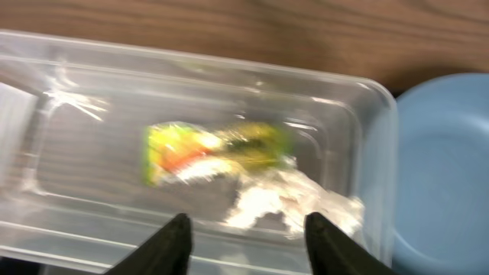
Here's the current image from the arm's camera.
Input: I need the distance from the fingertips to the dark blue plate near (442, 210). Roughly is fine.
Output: 23 cm
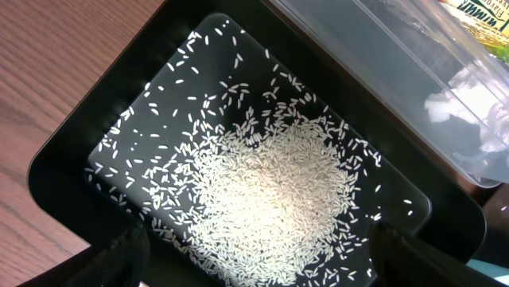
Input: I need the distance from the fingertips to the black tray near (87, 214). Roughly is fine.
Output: 15 cm
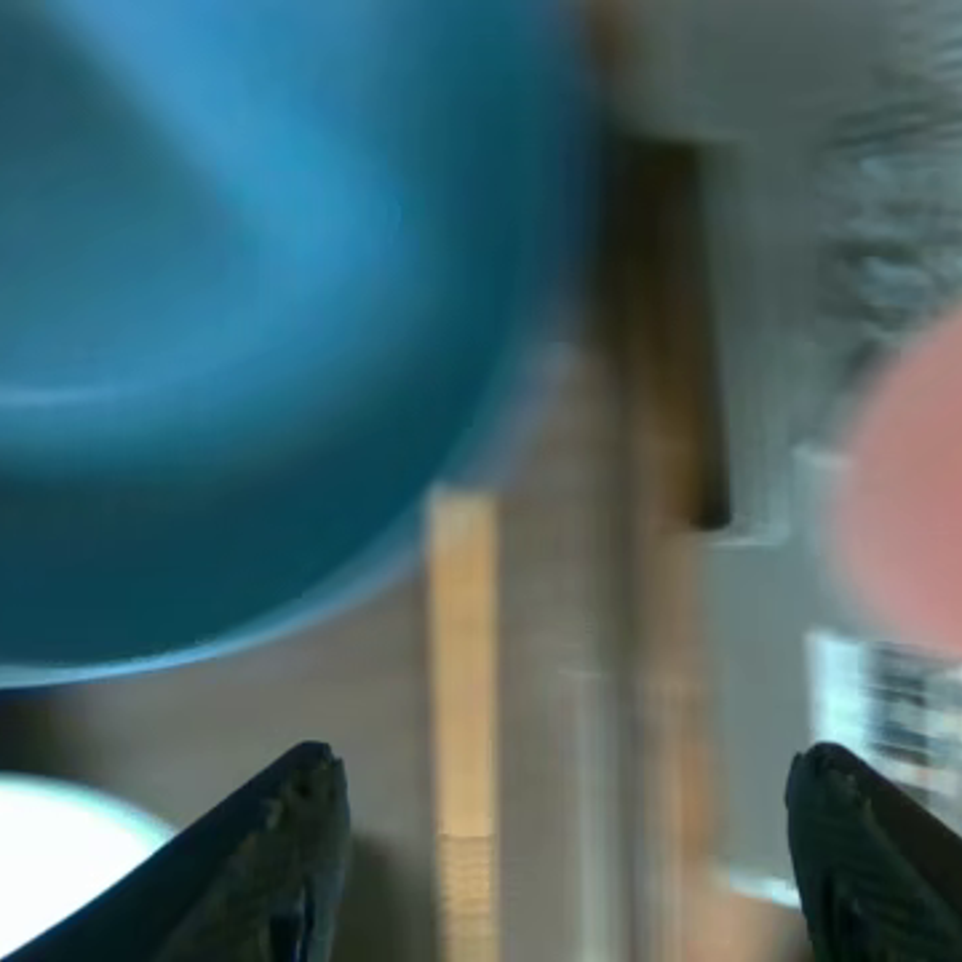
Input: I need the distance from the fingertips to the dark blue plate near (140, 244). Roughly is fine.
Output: 14 cm
